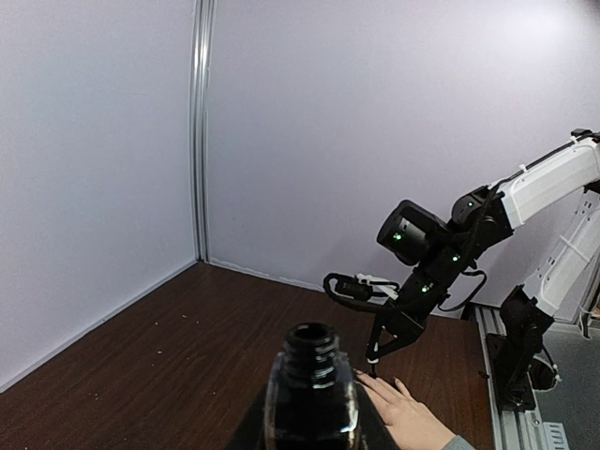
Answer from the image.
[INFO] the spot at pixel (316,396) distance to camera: 0.06m.
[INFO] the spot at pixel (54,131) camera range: 0.40m.
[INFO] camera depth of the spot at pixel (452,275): 0.38m.
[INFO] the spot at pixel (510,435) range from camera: 0.32m.
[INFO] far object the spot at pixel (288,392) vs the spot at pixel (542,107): The spot at pixel (542,107).
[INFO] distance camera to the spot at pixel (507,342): 0.44m.
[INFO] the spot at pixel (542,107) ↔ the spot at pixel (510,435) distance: 0.61m.
